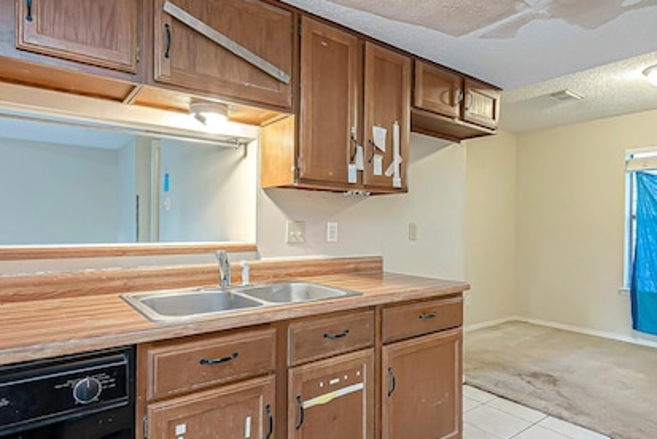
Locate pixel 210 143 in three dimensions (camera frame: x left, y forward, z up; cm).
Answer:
(61, 221, 39)

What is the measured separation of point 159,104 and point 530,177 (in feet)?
15.6

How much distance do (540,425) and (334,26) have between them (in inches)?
102

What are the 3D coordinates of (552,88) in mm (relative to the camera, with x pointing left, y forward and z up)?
(-1888, 3680, 1104)

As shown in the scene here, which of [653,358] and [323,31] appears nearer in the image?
[323,31]

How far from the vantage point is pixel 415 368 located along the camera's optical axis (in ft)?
6.58

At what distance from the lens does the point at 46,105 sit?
1.67m

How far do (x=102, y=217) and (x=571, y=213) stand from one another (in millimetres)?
4833

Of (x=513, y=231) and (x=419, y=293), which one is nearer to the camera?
(x=419, y=293)

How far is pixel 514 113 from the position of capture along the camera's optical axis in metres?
4.54

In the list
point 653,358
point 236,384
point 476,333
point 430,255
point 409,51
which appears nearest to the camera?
point 236,384

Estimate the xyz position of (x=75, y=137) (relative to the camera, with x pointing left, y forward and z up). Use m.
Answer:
(1.22, 2.06, 0.39)

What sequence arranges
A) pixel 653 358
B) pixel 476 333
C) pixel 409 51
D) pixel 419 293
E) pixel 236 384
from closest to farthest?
1. pixel 236 384
2. pixel 419 293
3. pixel 409 51
4. pixel 653 358
5. pixel 476 333

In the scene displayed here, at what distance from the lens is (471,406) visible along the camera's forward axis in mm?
2932

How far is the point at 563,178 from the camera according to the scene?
505cm

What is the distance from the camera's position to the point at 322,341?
1.66m

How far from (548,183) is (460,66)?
326 centimetres

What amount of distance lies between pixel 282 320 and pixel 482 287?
161 inches

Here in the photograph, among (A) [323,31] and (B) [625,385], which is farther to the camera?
(B) [625,385]

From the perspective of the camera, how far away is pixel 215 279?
6.59 feet

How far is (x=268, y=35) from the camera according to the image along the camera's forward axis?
1.82 m

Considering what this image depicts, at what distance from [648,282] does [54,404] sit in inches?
200

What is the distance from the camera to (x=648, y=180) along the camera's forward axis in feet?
14.2
